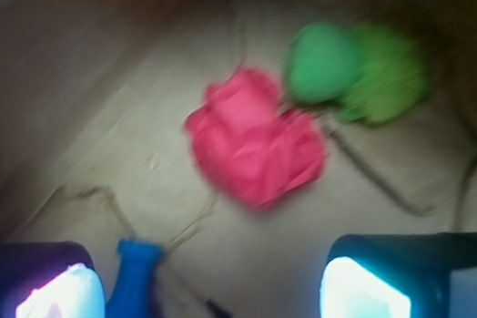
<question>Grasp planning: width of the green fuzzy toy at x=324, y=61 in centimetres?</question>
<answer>3.0</answer>
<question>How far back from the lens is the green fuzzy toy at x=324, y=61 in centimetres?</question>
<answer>12.5</answer>
